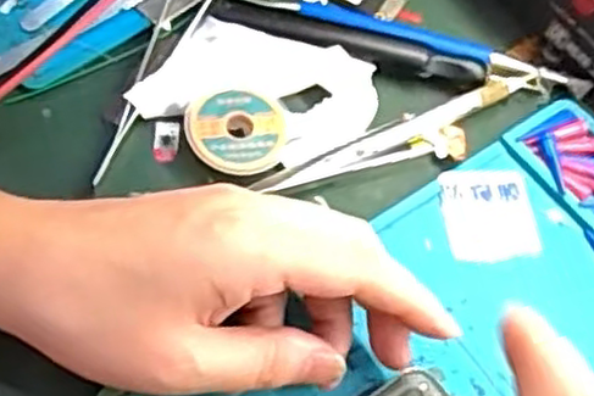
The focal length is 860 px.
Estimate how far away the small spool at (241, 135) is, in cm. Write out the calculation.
Edge pixels: (183, 133), (288, 133)
Actual size ≈ 4.5 cm
Size in the image = 288 - 183 = 105 px
Distance from the camera = focal length * actual size / size in the image = 860 * 4.5 / 105 = 36.9 cm
